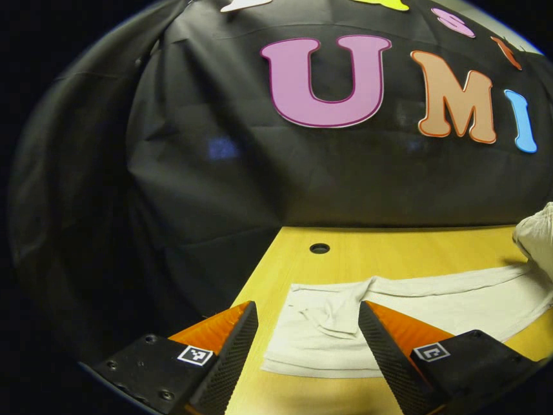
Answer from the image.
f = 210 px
the depth at the trousers seen at 425,302?
Answer:
24 centimetres
Depth difference? the surface at 186,246 vs. the surface at 281,313.
Answer:
38 centimetres
How far off is the surface at 328,368 from whoever took this picture?
Answer:
17 centimetres
Need depth of the surface at 462,151 from the camera.
Answer:
37 centimetres
Report the point-to-point distance between the surface at 219,278 and the trousers seen at 425,302.
Answer:
68 centimetres
